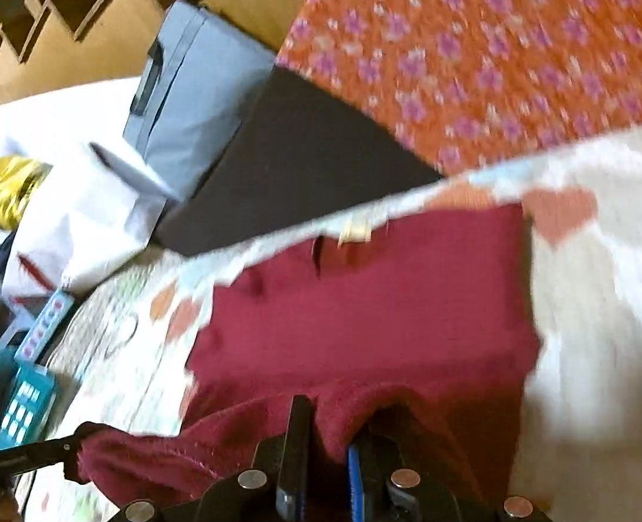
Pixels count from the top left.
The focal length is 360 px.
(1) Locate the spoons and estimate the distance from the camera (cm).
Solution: Not visible
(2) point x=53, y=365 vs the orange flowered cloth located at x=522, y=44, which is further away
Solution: Point x=53, y=365
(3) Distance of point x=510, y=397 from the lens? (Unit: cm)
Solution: 21.1cm
